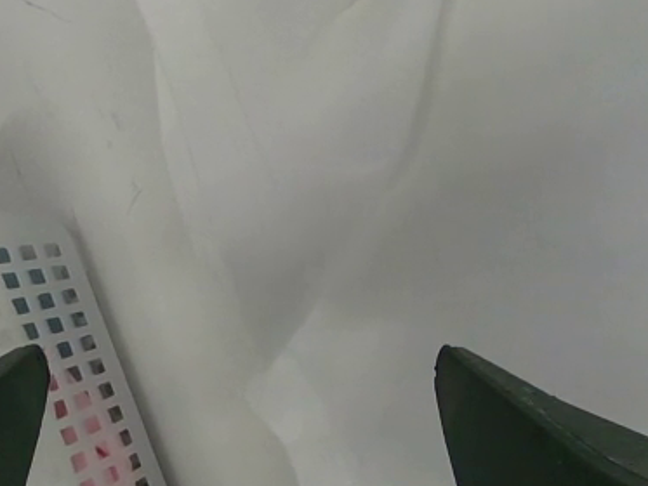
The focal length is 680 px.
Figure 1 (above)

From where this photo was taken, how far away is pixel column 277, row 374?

0.246m

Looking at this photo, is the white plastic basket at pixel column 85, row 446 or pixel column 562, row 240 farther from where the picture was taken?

the white plastic basket at pixel column 85, row 446

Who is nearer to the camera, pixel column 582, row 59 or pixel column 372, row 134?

pixel column 582, row 59

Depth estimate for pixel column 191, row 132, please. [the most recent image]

0.251m

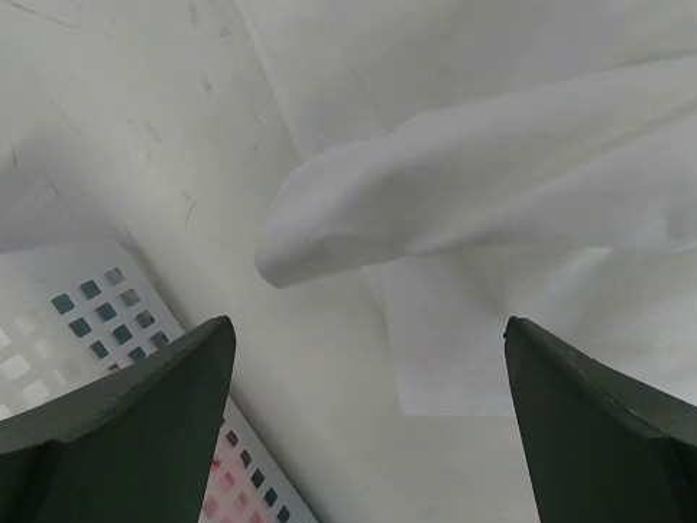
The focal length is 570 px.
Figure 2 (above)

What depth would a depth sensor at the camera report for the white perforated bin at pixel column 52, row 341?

0.199m

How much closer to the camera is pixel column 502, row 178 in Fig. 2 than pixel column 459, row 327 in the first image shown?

0.069m

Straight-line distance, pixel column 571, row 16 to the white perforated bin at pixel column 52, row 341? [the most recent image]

0.189m

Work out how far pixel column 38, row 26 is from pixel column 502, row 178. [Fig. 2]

0.196m

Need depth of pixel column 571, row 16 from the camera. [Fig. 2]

0.132m

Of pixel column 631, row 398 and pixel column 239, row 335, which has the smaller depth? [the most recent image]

pixel column 631, row 398

